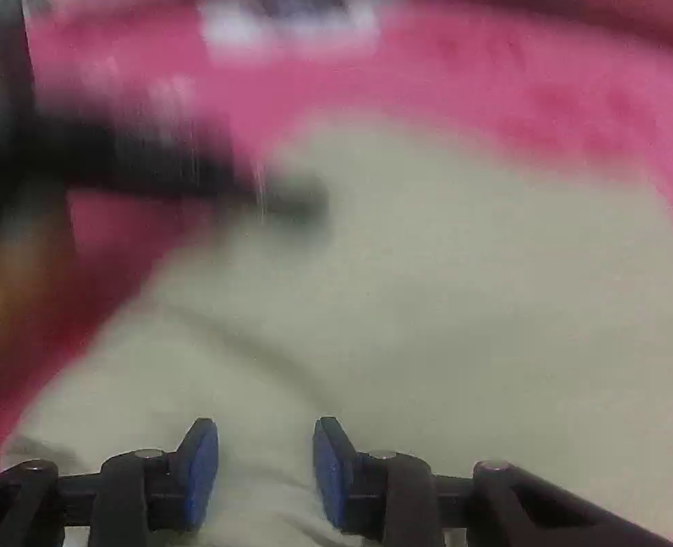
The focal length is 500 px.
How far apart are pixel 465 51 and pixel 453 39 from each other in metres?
0.031

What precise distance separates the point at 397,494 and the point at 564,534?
0.101 feet

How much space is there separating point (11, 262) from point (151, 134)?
7.3 centimetres

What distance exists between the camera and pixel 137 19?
1.908ft

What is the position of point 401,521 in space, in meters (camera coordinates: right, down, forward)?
(0.011, 0.039, 0.073)

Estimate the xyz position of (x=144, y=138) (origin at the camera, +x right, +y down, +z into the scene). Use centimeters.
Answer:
(-6.4, -4.7, 16.2)

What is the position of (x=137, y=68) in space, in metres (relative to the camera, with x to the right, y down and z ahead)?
(-0.201, -0.219, 0.475)

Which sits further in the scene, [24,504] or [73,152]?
[73,152]

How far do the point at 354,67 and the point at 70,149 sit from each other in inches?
12.95

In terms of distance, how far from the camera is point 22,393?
20.0 centimetres

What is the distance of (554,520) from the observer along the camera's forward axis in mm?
74

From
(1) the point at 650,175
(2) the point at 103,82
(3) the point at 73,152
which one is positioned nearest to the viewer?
(3) the point at 73,152

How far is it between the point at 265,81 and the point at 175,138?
280mm

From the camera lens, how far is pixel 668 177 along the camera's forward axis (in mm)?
315

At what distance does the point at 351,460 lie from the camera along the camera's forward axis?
10.3 centimetres

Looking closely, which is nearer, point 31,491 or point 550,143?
point 31,491

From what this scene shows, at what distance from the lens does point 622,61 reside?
44.0cm

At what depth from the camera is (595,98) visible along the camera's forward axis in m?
0.391

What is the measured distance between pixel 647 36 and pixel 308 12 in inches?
15.99

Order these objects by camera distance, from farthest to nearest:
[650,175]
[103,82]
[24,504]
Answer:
[103,82] → [650,175] → [24,504]

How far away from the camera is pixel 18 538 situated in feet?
0.178

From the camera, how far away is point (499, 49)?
17.98 inches

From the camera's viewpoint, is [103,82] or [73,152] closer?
[73,152]
